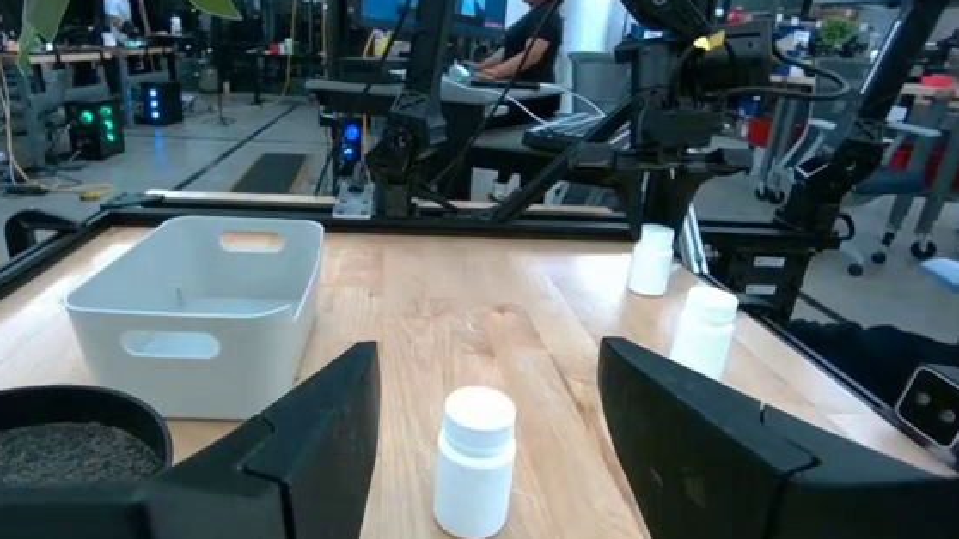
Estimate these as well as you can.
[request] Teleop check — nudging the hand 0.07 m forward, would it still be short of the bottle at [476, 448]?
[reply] yes
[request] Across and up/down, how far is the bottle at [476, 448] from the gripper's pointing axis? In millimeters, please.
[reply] Shift 11 mm to the right and 127 mm down.
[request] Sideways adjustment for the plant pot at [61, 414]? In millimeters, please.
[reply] Best guess: 180 mm to the left.
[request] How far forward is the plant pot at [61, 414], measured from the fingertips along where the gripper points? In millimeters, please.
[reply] Estimated 114 mm.
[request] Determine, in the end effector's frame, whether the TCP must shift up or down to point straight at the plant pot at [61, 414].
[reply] You'd move down.
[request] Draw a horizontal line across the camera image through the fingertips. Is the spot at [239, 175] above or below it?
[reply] The spot at [239, 175] appears above the fingertips in the camera image.
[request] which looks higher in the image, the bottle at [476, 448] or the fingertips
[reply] In the image, the fingertips appear higher than the bottle at [476, 448].
